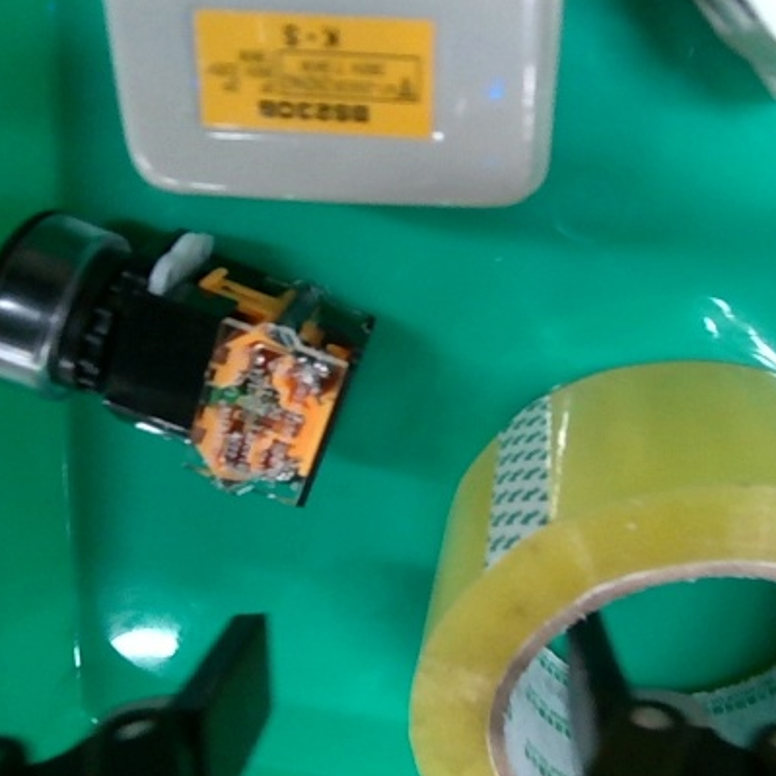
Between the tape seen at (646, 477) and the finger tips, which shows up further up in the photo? the tape seen at (646, 477)
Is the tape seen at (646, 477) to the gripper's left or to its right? right
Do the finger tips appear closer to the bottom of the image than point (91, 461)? yes
